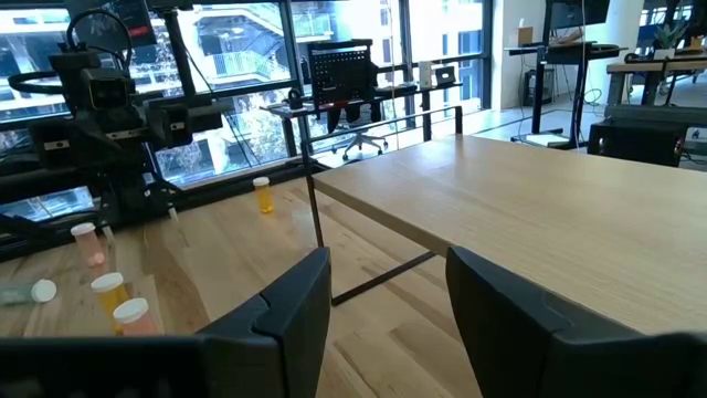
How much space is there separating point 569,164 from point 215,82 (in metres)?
3.488

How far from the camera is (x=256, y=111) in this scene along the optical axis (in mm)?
3314

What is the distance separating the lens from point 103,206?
645mm

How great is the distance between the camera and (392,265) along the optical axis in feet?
1.447

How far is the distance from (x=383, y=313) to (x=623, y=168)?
24.3 centimetres

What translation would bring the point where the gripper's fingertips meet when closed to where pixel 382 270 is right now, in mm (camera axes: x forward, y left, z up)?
(326, -16, -68)

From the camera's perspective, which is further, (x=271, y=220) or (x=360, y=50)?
(x=360, y=50)

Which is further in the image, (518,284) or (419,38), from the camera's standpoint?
(419,38)

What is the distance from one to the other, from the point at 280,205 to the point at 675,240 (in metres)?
0.576

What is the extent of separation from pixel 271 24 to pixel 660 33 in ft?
10.175

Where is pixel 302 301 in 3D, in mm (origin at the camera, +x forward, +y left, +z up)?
(71, 12, -20)

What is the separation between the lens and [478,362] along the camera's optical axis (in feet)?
0.280

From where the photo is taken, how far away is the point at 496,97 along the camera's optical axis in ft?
14.900

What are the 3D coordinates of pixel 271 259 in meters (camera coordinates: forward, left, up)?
(0.484, 0.122, -0.081)

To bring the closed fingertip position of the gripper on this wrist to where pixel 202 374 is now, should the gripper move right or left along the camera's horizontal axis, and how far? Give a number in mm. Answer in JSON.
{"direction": "left", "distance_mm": 27}

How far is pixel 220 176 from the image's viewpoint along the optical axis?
0.819 m

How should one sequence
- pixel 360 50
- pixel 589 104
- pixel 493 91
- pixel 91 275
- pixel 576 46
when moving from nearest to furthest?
pixel 91 275 → pixel 360 50 → pixel 576 46 → pixel 589 104 → pixel 493 91

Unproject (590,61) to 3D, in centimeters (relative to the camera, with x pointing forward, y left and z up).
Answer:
(297.8, -192.4, 115.4)

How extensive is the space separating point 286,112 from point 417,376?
2367 mm

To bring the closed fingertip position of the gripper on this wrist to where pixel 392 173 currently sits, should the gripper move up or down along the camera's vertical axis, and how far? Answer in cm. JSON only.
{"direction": "up", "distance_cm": 4.1}

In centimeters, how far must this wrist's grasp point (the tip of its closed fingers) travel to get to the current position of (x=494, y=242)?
10.2

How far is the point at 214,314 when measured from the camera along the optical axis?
1.268ft

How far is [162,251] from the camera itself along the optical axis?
0.536 m

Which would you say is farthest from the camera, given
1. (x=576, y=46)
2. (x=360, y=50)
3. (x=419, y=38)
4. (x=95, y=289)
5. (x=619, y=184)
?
(x=419, y=38)

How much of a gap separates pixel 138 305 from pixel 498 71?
4.814 meters

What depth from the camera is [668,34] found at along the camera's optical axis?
2.482 m

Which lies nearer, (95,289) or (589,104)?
(95,289)
